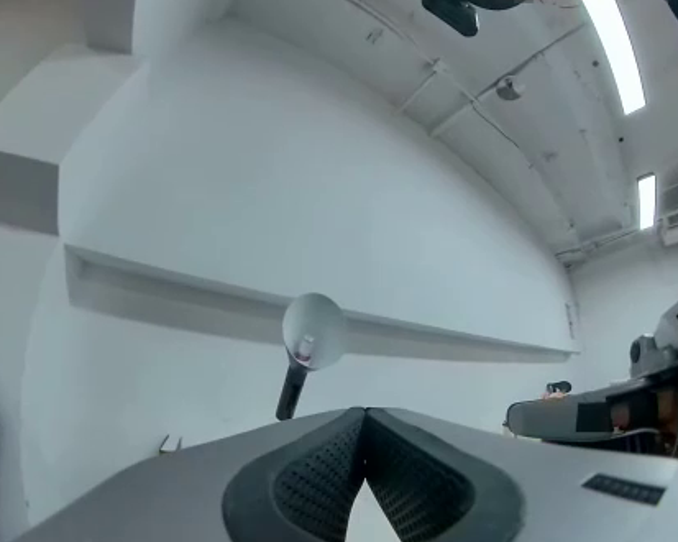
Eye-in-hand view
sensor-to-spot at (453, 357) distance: 1410 mm
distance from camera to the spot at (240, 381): 814 mm
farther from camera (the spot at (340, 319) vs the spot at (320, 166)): the spot at (320, 166)
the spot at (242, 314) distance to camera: 900 mm
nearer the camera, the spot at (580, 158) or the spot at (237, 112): the spot at (237, 112)
